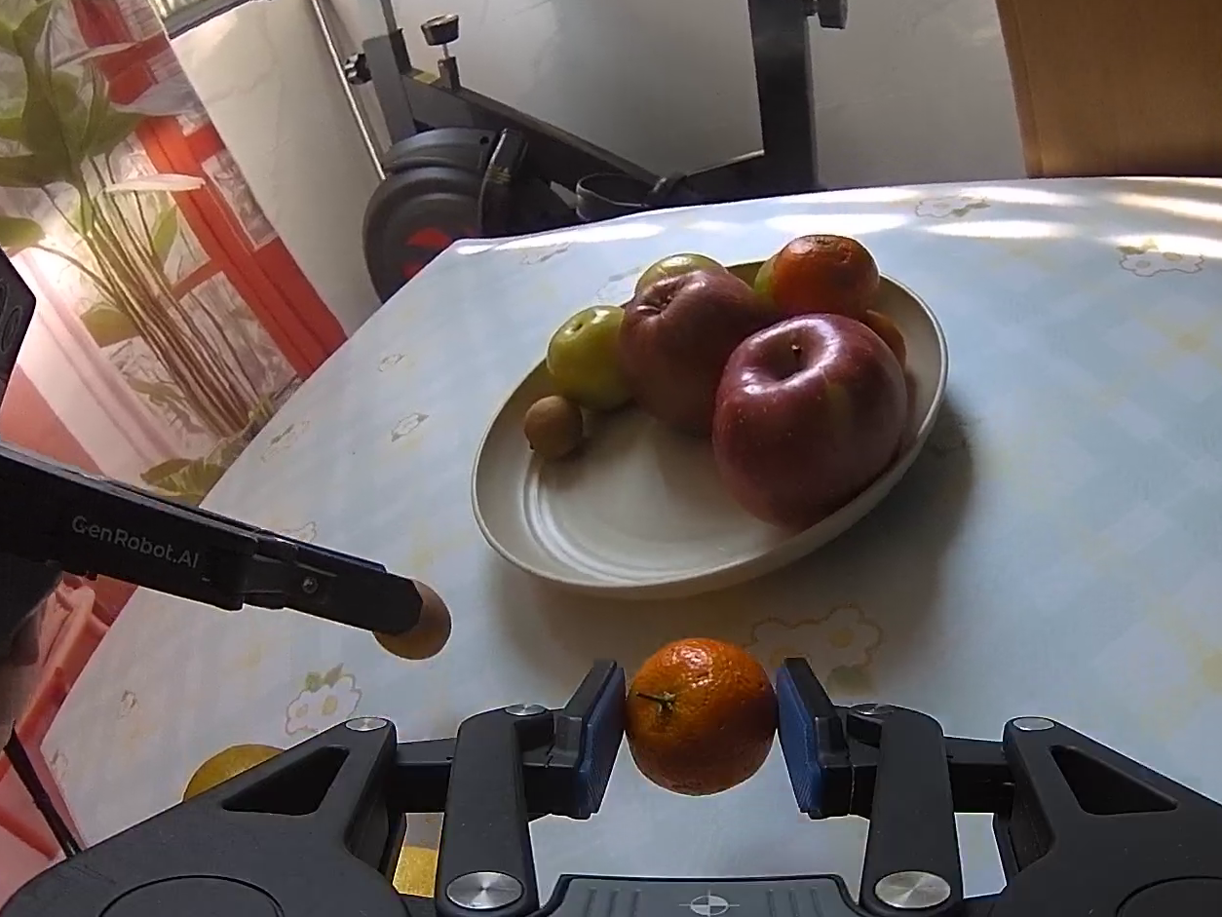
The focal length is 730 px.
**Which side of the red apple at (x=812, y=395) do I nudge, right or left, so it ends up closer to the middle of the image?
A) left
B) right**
B

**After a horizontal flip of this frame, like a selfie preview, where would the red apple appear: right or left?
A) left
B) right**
A

